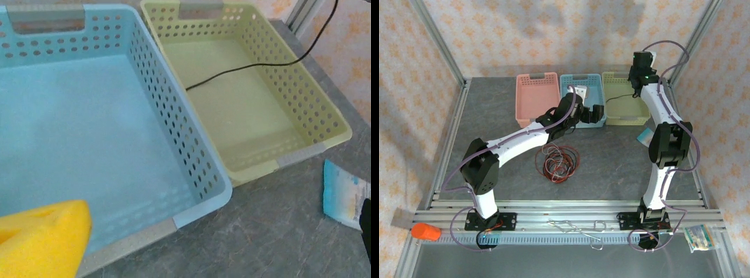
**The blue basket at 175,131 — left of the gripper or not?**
yes

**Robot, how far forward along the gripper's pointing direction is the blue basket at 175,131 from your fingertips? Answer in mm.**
223 mm

